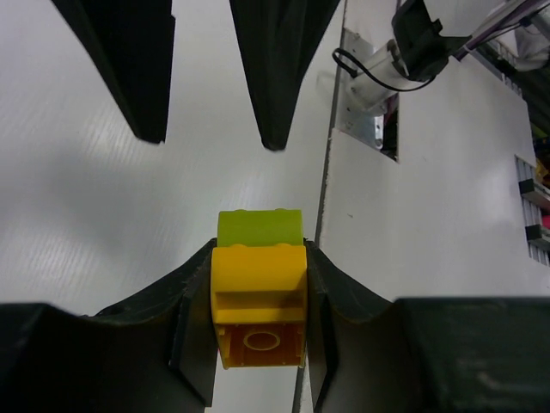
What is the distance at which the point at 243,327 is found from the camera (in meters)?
0.118

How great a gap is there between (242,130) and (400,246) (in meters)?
0.273

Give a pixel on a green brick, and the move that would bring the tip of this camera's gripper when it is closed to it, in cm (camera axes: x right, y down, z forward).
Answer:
(259, 228), offset (0.0, -1.1, -2.6)

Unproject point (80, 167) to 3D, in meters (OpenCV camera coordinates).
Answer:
(-0.174, -0.035, 0.294)

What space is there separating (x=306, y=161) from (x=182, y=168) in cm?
16.2

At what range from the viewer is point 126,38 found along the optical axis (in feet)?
0.418

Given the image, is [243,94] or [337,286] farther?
[243,94]

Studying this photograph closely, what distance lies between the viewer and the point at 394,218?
485 mm

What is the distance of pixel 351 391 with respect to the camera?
0.204 ft

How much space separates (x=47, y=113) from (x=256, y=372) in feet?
1.001

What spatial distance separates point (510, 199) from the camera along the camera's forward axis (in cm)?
70.0

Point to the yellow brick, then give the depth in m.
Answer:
(258, 297), 0.109 m

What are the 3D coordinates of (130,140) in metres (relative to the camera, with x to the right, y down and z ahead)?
(-0.143, -0.064, 0.323)

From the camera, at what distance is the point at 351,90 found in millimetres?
506

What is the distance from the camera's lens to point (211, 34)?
0.409 meters

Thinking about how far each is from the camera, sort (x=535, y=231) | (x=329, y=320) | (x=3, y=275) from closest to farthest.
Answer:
1. (x=329, y=320)
2. (x=3, y=275)
3. (x=535, y=231)

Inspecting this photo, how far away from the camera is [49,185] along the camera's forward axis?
27.8cm

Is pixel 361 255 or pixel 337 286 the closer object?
pixel 337 286

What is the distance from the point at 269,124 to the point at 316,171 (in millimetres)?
326
